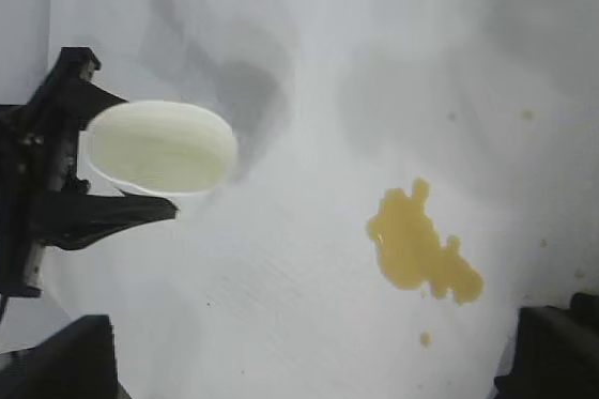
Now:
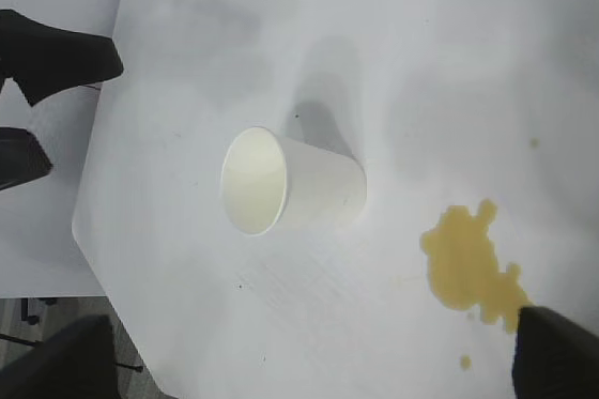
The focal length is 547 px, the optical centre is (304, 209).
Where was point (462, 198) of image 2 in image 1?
[396, 180]
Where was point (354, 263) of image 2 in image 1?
[309, 261]
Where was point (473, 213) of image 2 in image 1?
[408, 194]
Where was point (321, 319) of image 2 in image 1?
[288, 322]
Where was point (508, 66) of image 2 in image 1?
[417, 46]
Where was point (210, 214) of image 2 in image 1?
[168, 237]
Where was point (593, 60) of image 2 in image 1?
[491, 27]
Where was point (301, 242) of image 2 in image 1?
[257, 249]
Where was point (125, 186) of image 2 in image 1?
hidden
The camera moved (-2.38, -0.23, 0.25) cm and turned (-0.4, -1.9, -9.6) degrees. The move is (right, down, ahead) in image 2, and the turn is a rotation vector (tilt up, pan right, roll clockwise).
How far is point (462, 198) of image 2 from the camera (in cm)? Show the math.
In image 1: (396, 180)
Lens distortion: small
Corrected for the turn = (396, 180) rotated by (0.4, 1.9, 9.6) degrees = (419, 193)
Parallax in x = 419 - 462 = -43 px
Pixels from centre = 419 - 304 = 115 px
Depth = (focal length × move right - pixels from centre × move ahead) / parallax = (547 × (-2.38) - 115 × 0.25) / (-43) = (-1301.86 - 28.75) / (-43) = -1330.61 / (-43) = 30.9 cm
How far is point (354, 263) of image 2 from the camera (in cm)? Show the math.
In image 1: (309, 261)
Lens distortion: small
Corrected for the turn = (309, 261) rotated by (0.4, 1.9, 9.6) degrees = (319, 259)
Parallax in x = 319 - 354 = -35 px
Pixels from centre = 319 - 304 = 15 px
Depth = (focal length × move right - pixels from centre × move ahead) / parallax = (547 × (-2.38) - 15 × 0.25) / (-35) = (-1301.86 - 3.75) / (-35) = -1305.61 / (-35) = 37.3 cm
